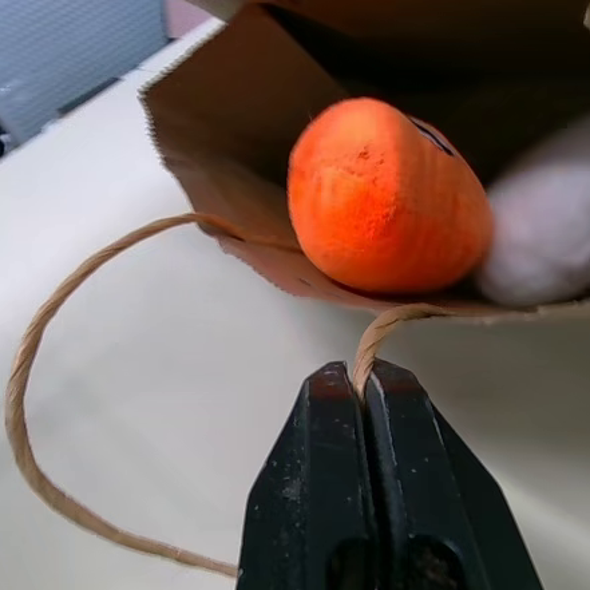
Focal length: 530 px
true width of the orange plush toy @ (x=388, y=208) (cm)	6.6
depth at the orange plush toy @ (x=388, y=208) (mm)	140
